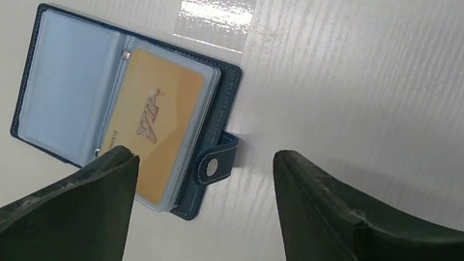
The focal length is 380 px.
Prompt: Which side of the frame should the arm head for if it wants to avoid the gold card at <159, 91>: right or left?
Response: right

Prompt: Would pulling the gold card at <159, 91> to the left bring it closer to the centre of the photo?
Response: no

